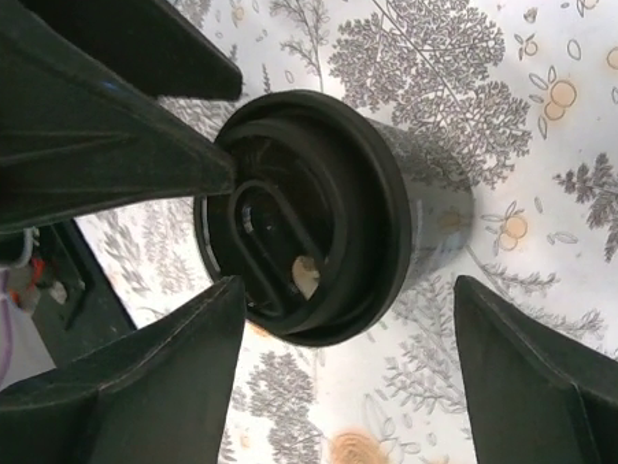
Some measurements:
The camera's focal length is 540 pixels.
Prompt: Range to the surface at (551, 242)? Reply in plain English.
Response: 22.4 centimetres, roughly.

Prompt: What distance separates the surface at (499, 434) from the surface at (529, 190)? Reply in plain English.
Response: approx 15.1 centimetres

Prompt: Answer this for the image: the surface at (188, 331) closer to the camera than the surface at (402, 305)? Write 1 for yes and 0 for no.
Response: 1

Prompt: For this image, determine the depth of the surface at (529, 190). Reply in plain English.
Response: The surface at (529, 190) sits about 22.8 centimetres away.

Prompt: From this vantage point, how far off is the surface at (509, 381)? Reply in plain English.
Response: It's 9.5 centimetres away.

Prompt: Depth to the surface at (377, 55), please. Reply in plain English.
Response: 27.1 centimetres.

Prompt: Distance of the surface at (499, 434) from the lens? Reply in plain English.
Response: 10.2 centimetres from the camera.

